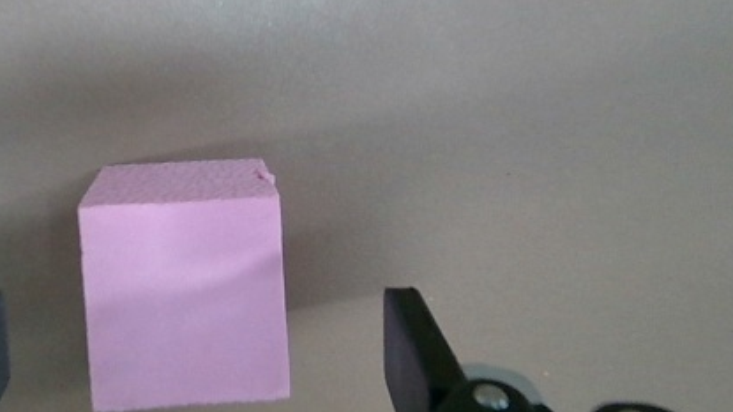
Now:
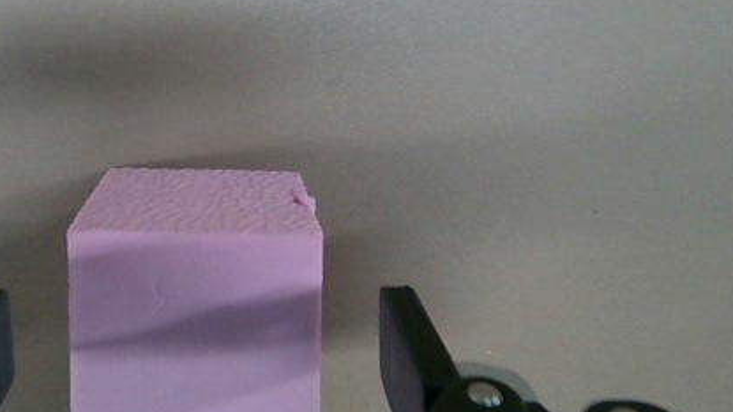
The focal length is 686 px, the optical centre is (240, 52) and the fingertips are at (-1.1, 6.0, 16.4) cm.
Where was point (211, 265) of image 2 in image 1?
[194, 226]
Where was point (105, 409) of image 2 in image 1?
[117, 350]
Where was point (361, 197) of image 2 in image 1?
[314, 174]
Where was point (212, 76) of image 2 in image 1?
[185, 84]
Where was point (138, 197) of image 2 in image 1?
[131, 183]
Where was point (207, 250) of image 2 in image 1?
[191, 213]
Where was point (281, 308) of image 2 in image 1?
[251, 256]
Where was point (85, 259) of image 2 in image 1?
[94, 227]
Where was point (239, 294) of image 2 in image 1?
[217, 247]
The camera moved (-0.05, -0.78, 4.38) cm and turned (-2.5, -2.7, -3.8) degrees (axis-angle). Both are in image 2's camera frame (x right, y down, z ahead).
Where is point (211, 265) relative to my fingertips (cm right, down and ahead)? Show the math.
In image 1: (194, 226)
Lens distortion: small
Corrected for the turn = (194, 226) rotated by (2.5, 2.7, 3.8) degrees = (216, 192)
Shift in y = 192 − 265 = -73 px
Pixels from centre = 192 − 52 = 140 px
Depth = (focal length × move down − pixels from centre × move ahead) ÷ shift = (686 × (-0.78) − 140 × 4.38) ÷ (-73) = (-535.08 − 613.2) ÷ (-73) = -1148.28 ÷ (-73) = 15.7 cm
Right of the camera = (x − centre x) × depth ÷ focal length = (211 − 240) × 15.7 ÷ 686 = -0.7 cm
Down from the camera = (y − centre y) × depth ÷ focal length = (265 − 52) × 15.7 ÷ 686 = 4.9 cm
Offset = (right, down, depth) − fingertips = (-0.7, 4.9, 15.7) − (-1.1, 6.0, 16.4) = (0.4, -1.1, -0.7) cm
Between the fingers? maybe
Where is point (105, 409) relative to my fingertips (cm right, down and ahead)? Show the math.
In image 1: (117, 350)
Lens distortion: small
Corrected for the turn = (117, 350) rotated by (2.5, 2.7, 3.8) degrees = (134, 305)
Shift in y = 305 − 409 = -104 px
Pixels from centre = 305 − 52 = 253 px
Depth = (focal length × move down − pixels from centre × move ahead) ÷ shift = (686 × (-0.78) − 253 × 4.38) ÷ (-104) = (-535.08 − 1108.14) ÷ (-104) = -1643.22 ÷ (-104) = 15.8 cm
Right of the camera = (x − centre x) × depth ÷ focal length = (105 − 240) × 15.8 ÷ 686 = -3.1 cm
Down from the camera = (y − centre y) × depth ÷ focal length = (409 − 52) × 15.8 ÷ 686 = 8.2 cm
Offset = (right, down, depth) − fingertips = (-3.1, 8.2, 15.8) − (-1.1, 6.0, 16.4) = (-2.0, 2.2, -0.6) cm
Between the fingers? no
